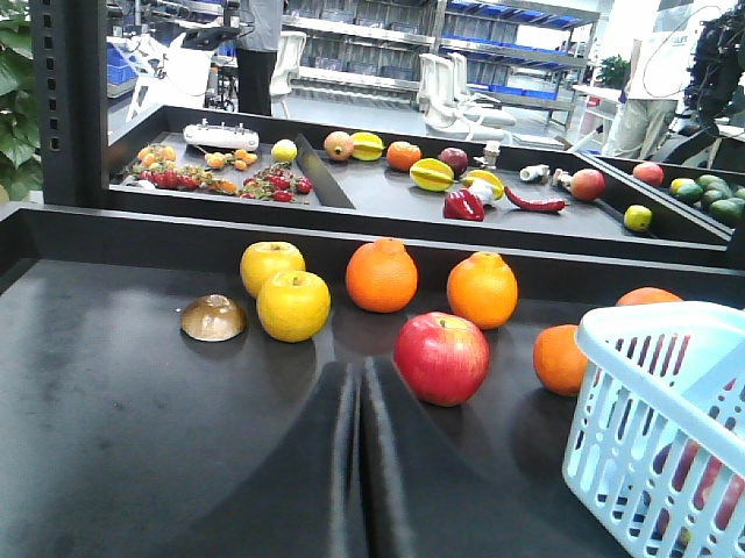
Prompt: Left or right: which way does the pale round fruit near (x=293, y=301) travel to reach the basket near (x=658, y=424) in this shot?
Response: Right.

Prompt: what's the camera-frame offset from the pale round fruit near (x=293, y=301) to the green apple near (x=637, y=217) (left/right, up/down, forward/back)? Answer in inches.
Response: Right: 28.1 inches, then up: 5.5 inches, then forward: 26.0 inches.

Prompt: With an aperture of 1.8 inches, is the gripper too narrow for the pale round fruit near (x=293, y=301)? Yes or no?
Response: Yes.

